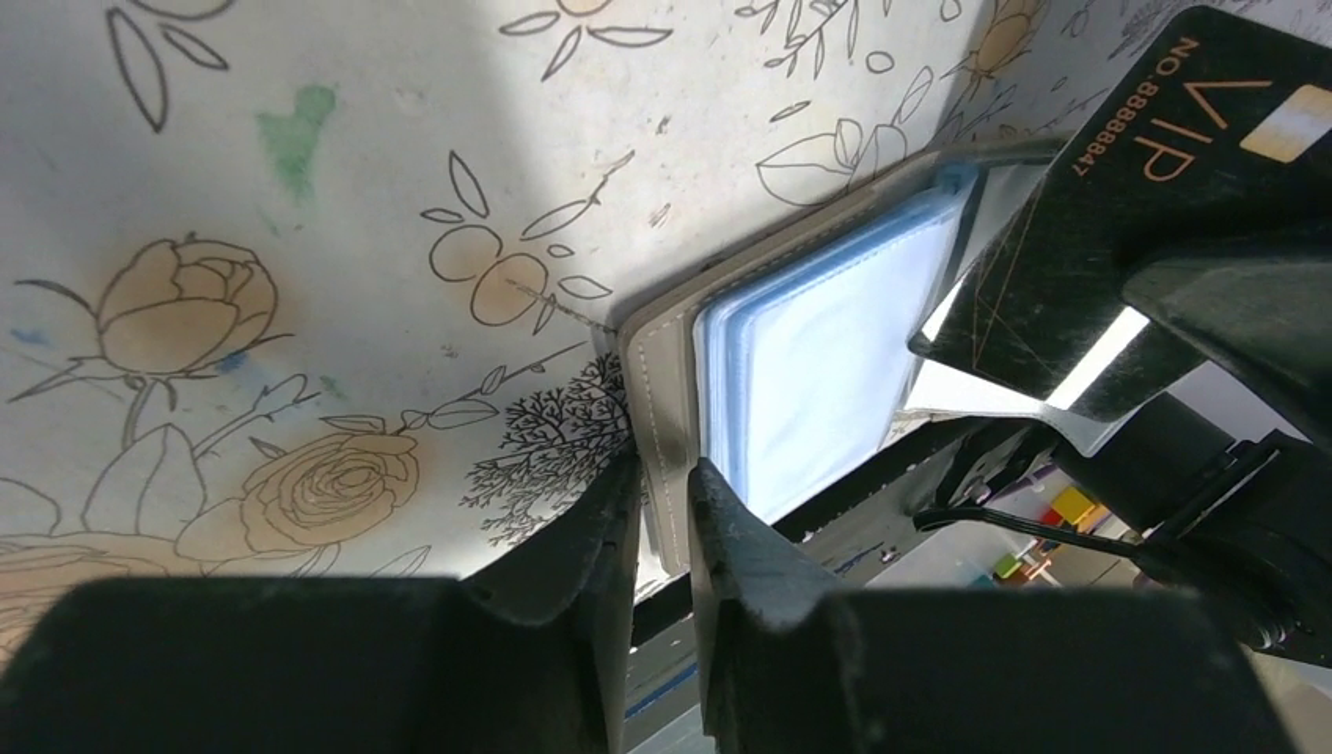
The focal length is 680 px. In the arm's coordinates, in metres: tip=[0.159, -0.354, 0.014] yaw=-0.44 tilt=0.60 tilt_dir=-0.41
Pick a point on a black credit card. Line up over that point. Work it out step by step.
Black credit card: pixel (1196, 161)
Going straight down, the gripper lands at: (656, 465)
Error right in the picture ≈ 0.084 m
Error up in the picture ≈ 0.065 m
Picture right, in the arm's axes = (cos(yaw), sin(yaw)) = (cos(-0.44), sin(-0.44)) = (0.905, -0.426)
Picture up, in the arm's axes = (-sin(yaw), cos(yaw)) = (0.426, 0.905)
Move = error right · picture right + error up · picture up = 0.084 · (0.905, -0.426) + 0.065 · (0.426, 0.905) = (0.104, 0.023) m
New position = tip + move = (0.159, -0.354) + (0.104, 0.023) = (0.263, -0.331) m
Distance to move = √(0.104² + 0.023²) = 0.107 m
Lined up before moving (within 0.02 m)? 0.107 ≥ 0.02, so no
